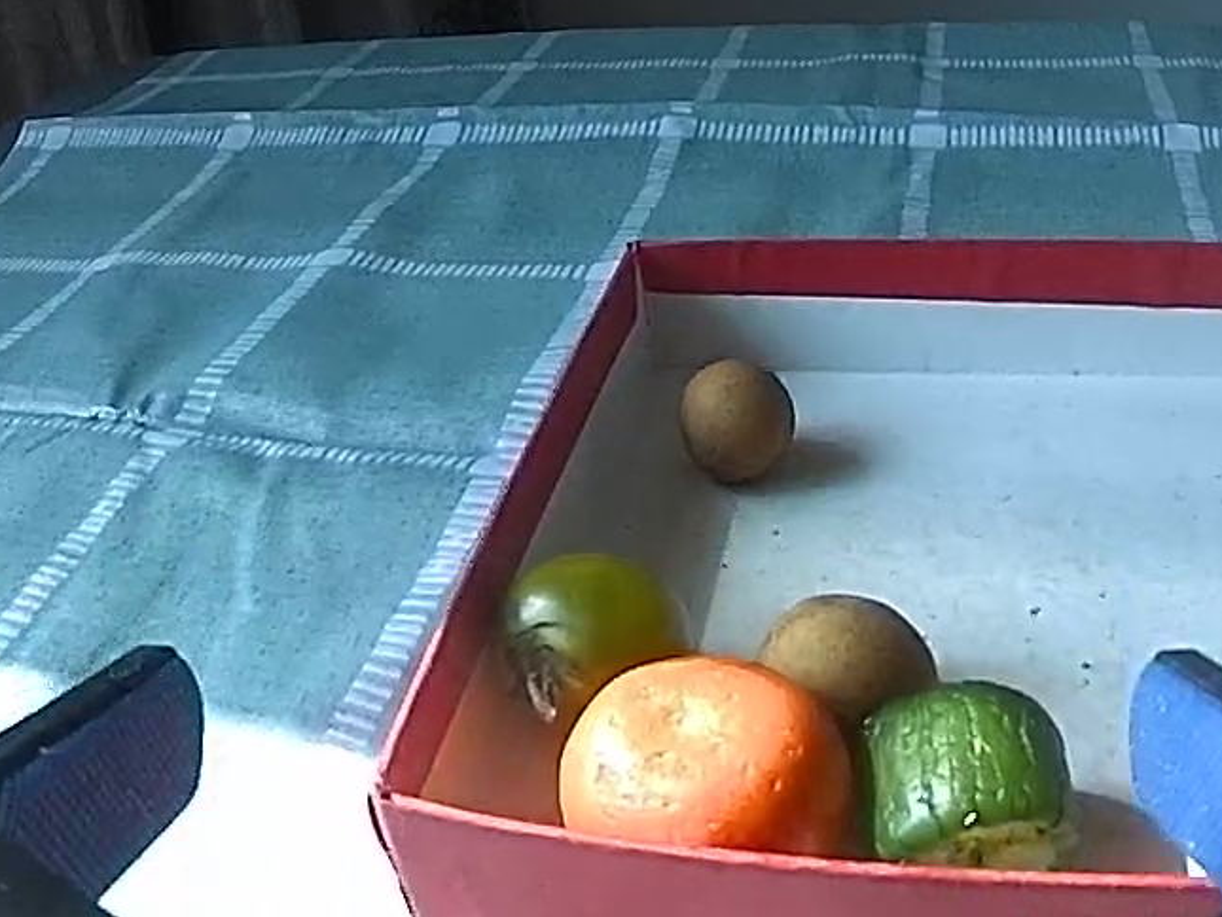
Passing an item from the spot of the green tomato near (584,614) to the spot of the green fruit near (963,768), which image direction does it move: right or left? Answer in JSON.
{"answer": "right"}
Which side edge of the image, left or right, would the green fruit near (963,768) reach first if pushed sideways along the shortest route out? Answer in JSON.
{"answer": "right"}
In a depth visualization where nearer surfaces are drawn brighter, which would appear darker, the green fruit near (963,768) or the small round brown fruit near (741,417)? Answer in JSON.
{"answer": "the small round brown fruit"}
